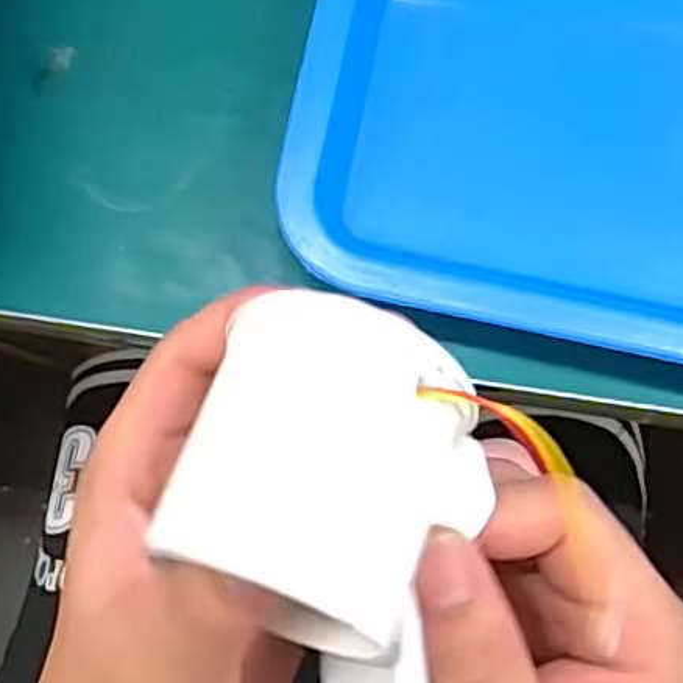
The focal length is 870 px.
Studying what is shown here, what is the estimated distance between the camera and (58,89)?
13.14 inches

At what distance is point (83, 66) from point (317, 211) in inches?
4.78

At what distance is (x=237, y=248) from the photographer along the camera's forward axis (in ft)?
1.08

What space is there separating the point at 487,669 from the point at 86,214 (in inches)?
8.74

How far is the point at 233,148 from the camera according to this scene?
33.9cm

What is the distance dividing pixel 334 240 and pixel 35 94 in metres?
0.14

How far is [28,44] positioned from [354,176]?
0.14m

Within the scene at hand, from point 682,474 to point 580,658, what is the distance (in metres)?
0.69

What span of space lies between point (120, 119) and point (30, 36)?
49 mm

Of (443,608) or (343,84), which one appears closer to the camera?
(443,608)

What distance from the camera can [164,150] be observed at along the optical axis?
337 mm

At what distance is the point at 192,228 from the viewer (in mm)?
332

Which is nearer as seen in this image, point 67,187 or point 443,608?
point 443,608

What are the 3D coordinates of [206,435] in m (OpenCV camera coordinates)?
(-0.028, 0.018, 0.176)

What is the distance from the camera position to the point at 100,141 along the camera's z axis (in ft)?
1.10

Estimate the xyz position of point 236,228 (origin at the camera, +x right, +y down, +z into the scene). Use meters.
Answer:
(-0.041, -0.044, 0.331)

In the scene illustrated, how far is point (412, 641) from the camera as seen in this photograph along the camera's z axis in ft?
0.62

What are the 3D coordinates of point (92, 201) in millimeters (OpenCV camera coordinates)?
(-97, -55, 329)

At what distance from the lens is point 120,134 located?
0.34m

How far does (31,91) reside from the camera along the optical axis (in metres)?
0.33

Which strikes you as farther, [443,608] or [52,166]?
[52,166]
